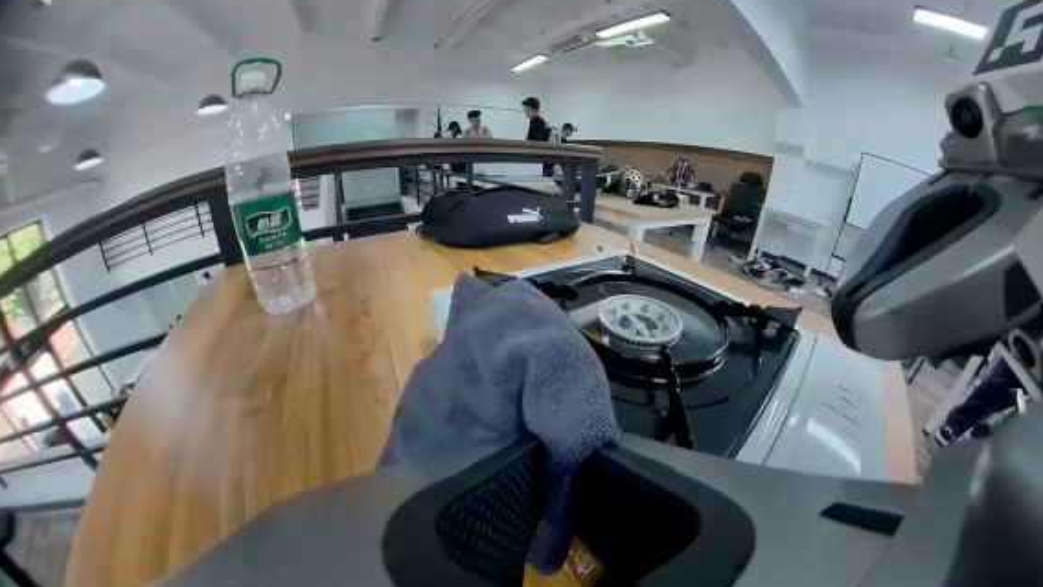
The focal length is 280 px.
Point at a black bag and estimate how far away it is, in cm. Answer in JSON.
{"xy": [484, 216], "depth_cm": 55.9}
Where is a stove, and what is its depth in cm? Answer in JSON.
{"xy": [712, 374], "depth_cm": 16.0}
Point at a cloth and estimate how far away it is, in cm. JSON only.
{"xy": [512, 370], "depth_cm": 10.4}
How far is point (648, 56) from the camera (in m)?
3.604
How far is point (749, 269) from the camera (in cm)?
275.2
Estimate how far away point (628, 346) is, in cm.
18.3
